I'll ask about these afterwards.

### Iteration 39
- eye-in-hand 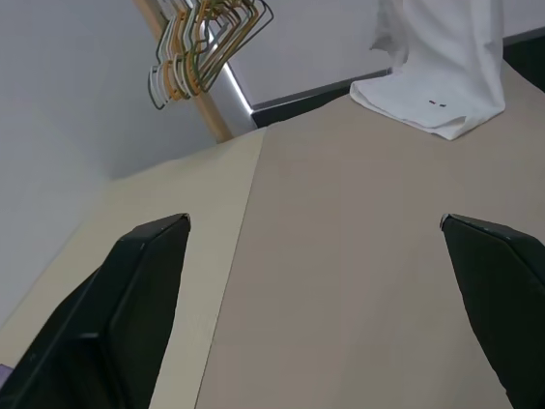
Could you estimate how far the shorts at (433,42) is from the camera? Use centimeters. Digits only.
58.4
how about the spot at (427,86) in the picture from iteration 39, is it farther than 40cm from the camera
yes

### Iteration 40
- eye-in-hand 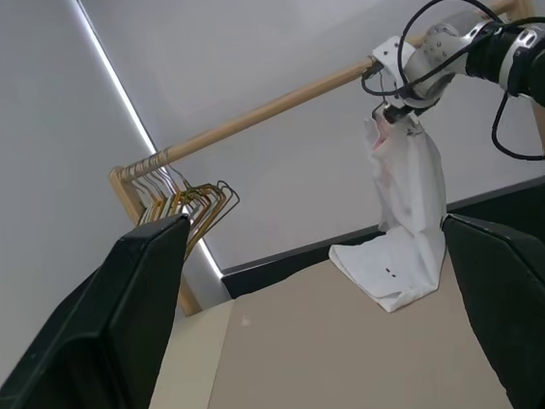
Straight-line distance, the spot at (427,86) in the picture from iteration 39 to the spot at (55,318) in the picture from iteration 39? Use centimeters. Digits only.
62.2
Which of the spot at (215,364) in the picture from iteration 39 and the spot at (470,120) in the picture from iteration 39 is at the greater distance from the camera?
spot at (470,120) in the picture from iteration 39
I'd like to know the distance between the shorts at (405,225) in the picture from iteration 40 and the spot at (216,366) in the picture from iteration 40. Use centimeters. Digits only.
37.3
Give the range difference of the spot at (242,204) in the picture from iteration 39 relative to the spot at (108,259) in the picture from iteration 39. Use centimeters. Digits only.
48.3
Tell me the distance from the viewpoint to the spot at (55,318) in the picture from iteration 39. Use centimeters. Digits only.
6.3
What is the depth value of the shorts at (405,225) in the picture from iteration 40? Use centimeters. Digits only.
61.7
